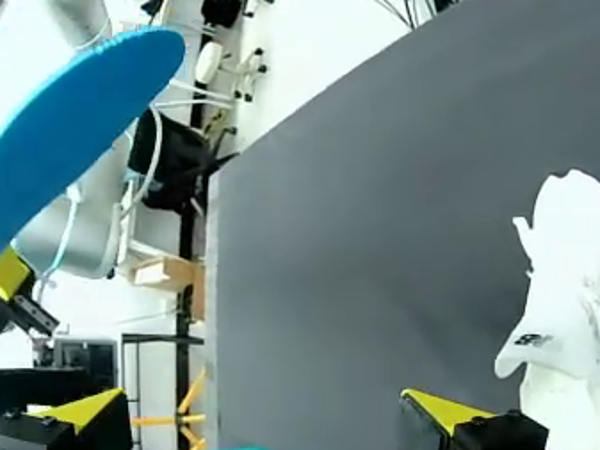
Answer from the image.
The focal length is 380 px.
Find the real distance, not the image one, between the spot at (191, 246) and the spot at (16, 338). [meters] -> around 1.691 m
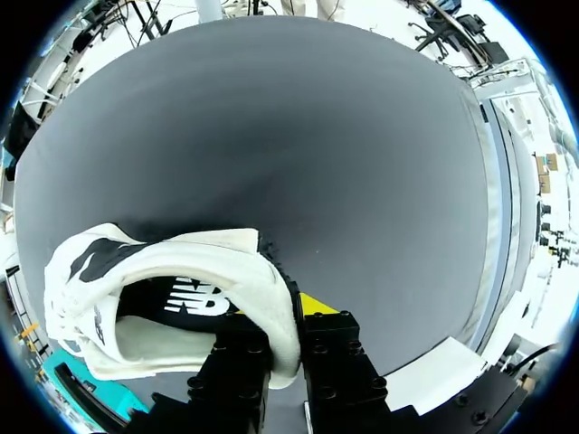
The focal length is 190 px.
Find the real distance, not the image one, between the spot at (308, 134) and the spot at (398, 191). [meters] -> around 0.135 m
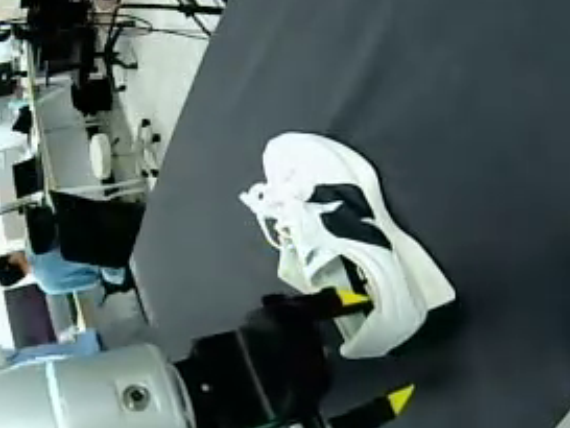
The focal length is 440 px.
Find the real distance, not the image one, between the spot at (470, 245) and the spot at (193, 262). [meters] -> around 0.626 m
